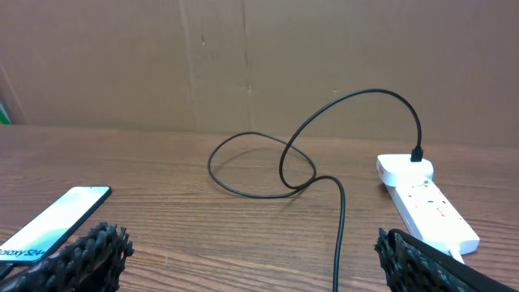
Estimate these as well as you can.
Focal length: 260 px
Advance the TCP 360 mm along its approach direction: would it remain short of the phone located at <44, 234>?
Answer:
No
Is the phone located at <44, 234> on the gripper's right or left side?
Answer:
Left
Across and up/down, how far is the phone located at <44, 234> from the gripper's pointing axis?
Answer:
291 mm left, then 187 mm down
